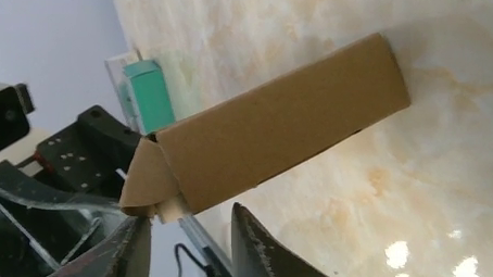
- What width must the gripper clear to close on the box at (205, 159) in centimeters? Number only.
= 2.7
- How much does the box at (205, 159) measure along its longest side in centimeters? Number only.
= 9.9
- Can you tell how far the box at (205, 159) is from the camera in centimeters? Number only.
= 12.9
